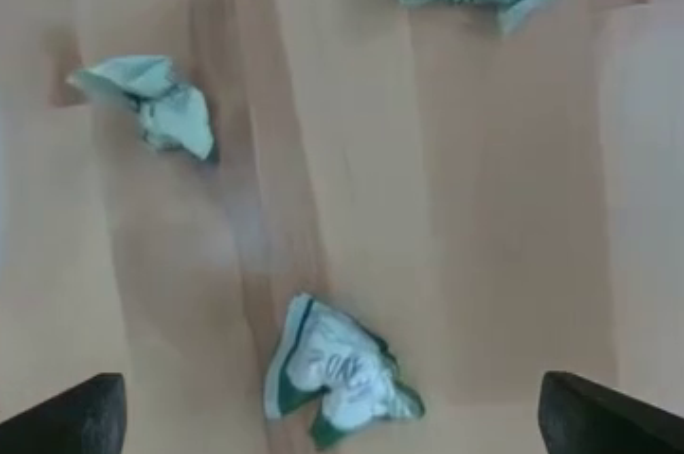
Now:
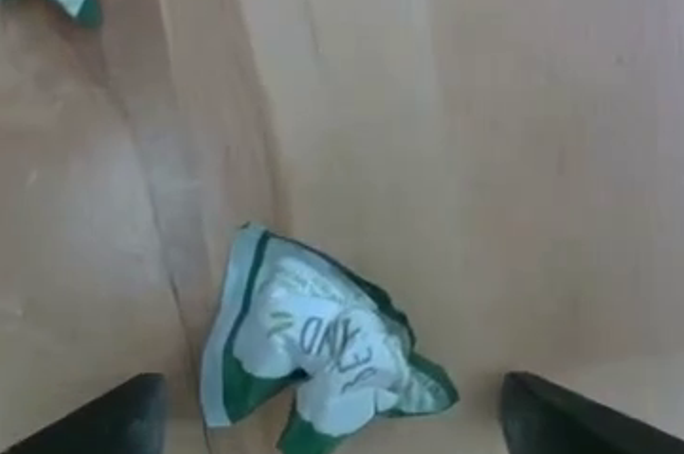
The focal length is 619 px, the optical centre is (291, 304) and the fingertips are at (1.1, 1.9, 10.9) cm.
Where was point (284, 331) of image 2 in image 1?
[317, 362]
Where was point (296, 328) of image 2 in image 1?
[324, 360]
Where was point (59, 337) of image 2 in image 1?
[183, 353]
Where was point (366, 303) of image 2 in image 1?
[372, 347]
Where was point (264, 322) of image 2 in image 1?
[306, 355]
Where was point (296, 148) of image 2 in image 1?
[335, 248]
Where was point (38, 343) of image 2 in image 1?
[170, 355]
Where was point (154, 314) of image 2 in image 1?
[239, 344]
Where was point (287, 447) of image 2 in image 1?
[314, 434]
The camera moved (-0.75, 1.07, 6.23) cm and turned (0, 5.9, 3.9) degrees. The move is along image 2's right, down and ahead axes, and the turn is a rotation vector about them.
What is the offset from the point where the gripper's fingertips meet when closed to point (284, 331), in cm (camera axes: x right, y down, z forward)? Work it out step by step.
Match in image 1: (317, 362)
Lens distortion: small
Corrected for the turn = (317, 362) rotated by (0, -5.9, -3.9) degrees = (257, 362)
Disparity in y = 362 - 331 = 31 px
Pixels from centre = 362 - 304 = 58 px
Depth = (focal length * move down - pixels from centre * move ahead) / disparity = (619 * 1.07 - 58 * 6.23) / 31 = (662.33 - 361.34) / 31 = 300.99 / 31 = 9.7 cm
Right of the camera = (x - centre x) * depth / focal length = (284 - 291) * 9.7 / 619 = -0.1 cm
Down from the camera = (y - centre y) * depth / focal length = (331 - 304) * 9.7 / 619 = 0.4 cm
From the fingertips = (right, down, depth) - fingertips = (-0.1, 0.4, 9.7) - (1.1, 1.9, 10.9) = (-1.2, -1.5, -1.2) cm
Between the fingers? maybe
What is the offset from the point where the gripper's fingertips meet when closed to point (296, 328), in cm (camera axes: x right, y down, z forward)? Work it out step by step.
Match in image 1: (324, 360)
Lens distortion: small
Corrected for the turn = (324, 360) rotated by (0, -5.9, -3.9) degrees = (264, 360)
Disparity in x = 264 - 296 = -32 px
Pixels from centre = 264 - 291 = -27 px
Depth = (focal length * move right - pixels from centre * move ahead) / disparity = (619 * (-0.75) - (-27) * 6.23) / (-32) = (-464.25 - (-168.21)) / (-32) = -296.04 / (-32) = 9.3 cm
Right of the camera = (x - centre x) * depth / focal length = (296 - 291) * 9.3 / 619 = 0.1 cm
Down from the camera = (y - centre y) * depth / focal length = (328 - 304) * 9.3 / 619 = 0.4 cm
From the fingertips = (right, down, depth) - fingertips = (0.1, 0.4, 9.3) - (1.1, 1.9, 10.9) = (-1.0, -1.5, -1.6) cm
Between the fingers? no
